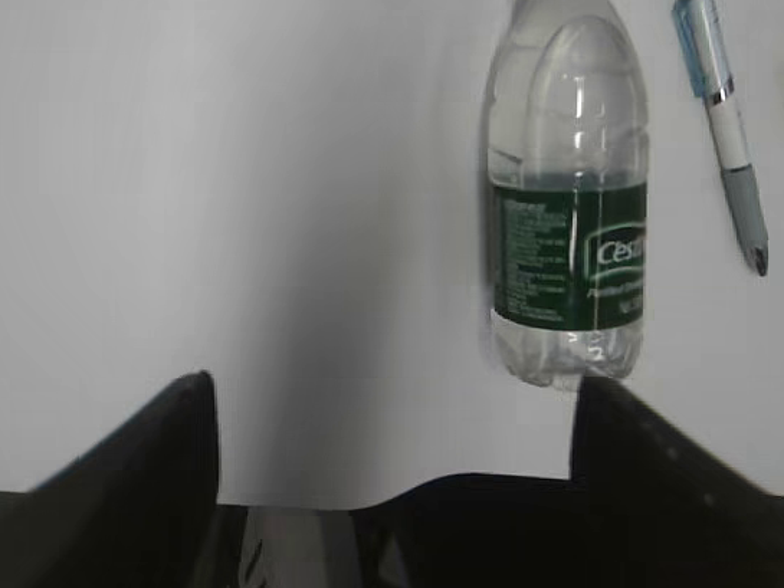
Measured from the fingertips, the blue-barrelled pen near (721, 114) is 0.248 meters away.
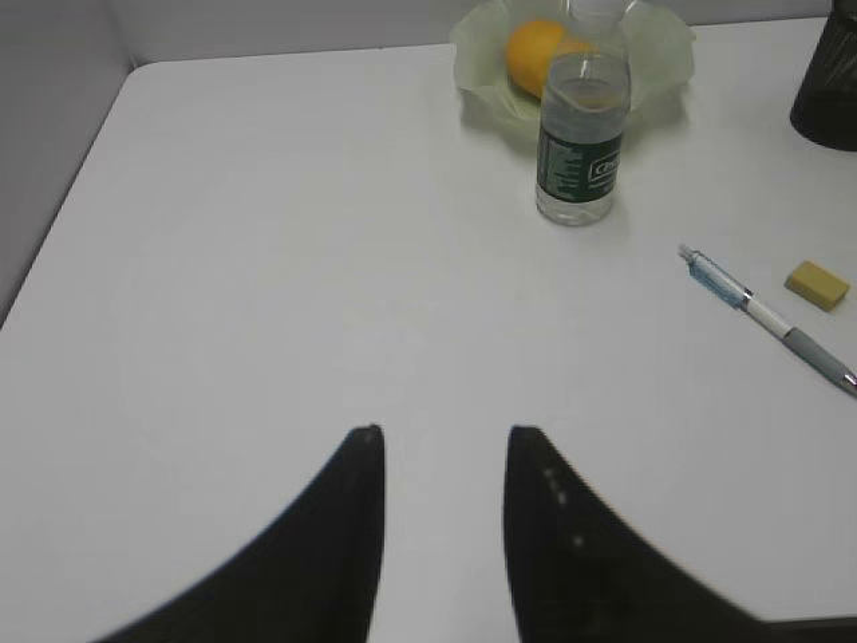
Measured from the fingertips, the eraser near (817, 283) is 0.408 meters away.
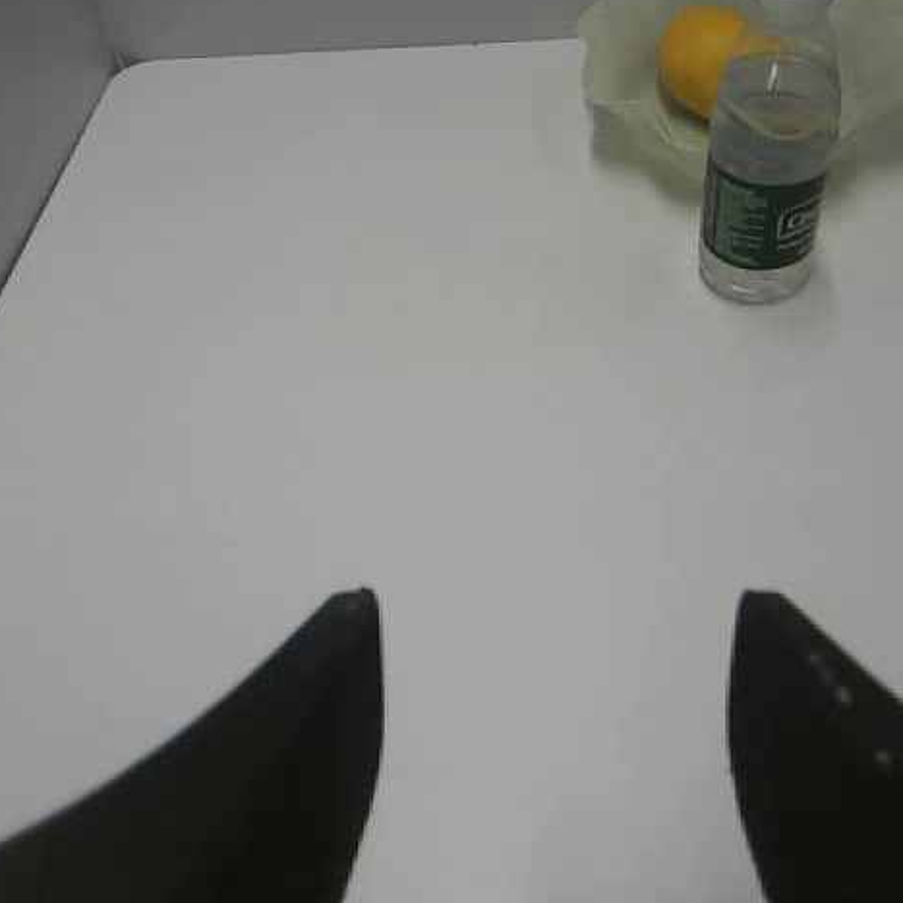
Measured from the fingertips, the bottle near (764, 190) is 0.368 meters away.
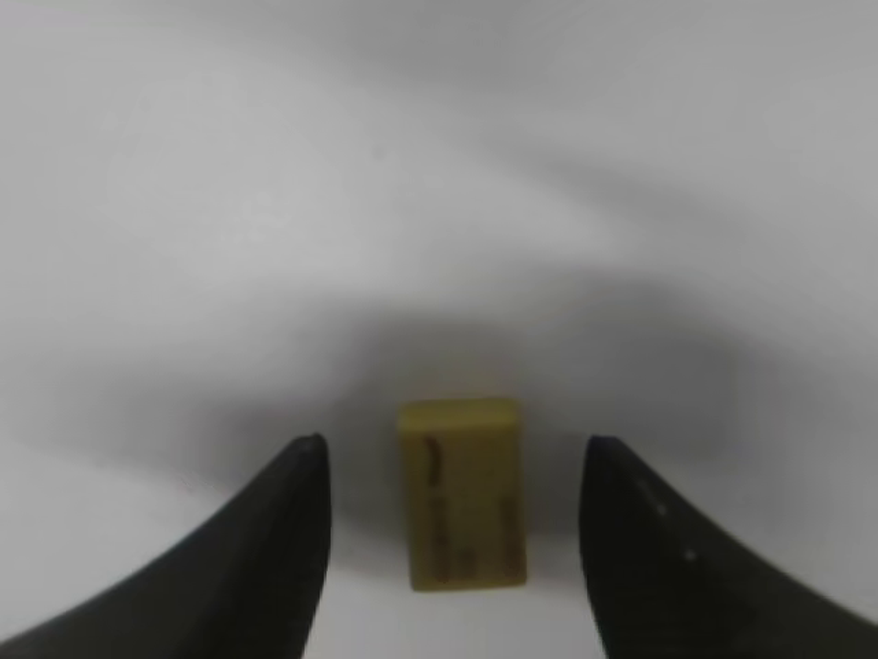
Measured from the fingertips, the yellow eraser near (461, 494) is 0.004 meters away.
